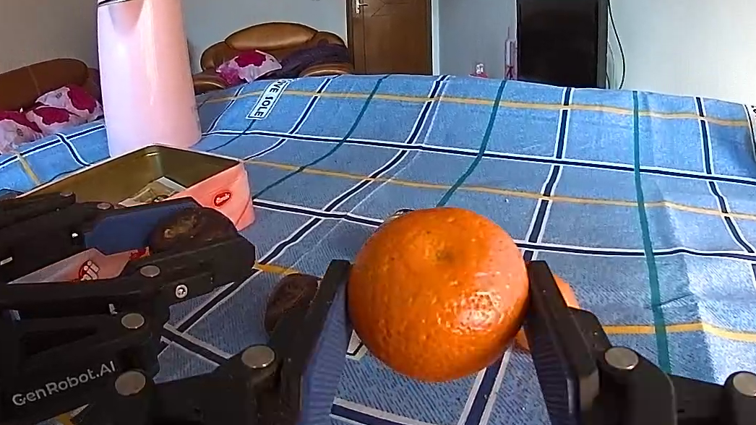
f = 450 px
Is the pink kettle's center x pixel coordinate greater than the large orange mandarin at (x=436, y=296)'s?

No

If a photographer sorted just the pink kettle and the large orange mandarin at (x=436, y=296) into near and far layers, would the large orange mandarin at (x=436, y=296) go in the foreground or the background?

The foreground

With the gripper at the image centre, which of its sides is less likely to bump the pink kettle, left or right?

Right

